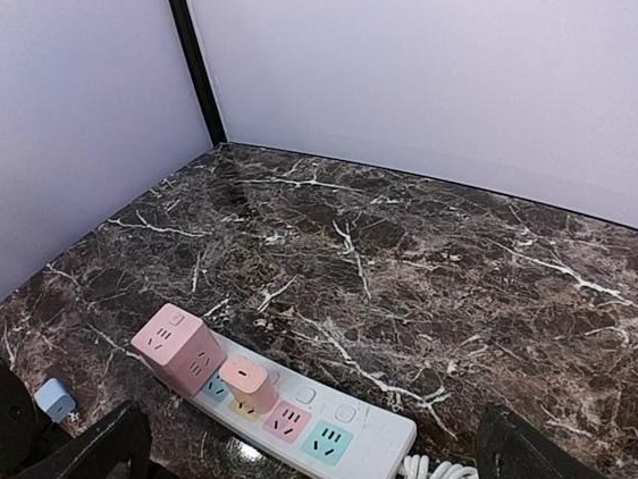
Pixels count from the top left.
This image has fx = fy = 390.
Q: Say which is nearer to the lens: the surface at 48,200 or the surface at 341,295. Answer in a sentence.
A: The nearer one is the surface at 341,295.
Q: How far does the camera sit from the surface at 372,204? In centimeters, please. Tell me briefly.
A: Looks like 60.4 centimeters.
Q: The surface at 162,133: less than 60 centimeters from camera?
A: no
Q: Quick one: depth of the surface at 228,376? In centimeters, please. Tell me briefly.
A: Depth: 31.4 centimeters.
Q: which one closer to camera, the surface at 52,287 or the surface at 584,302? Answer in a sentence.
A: It's the surface at 584,302.
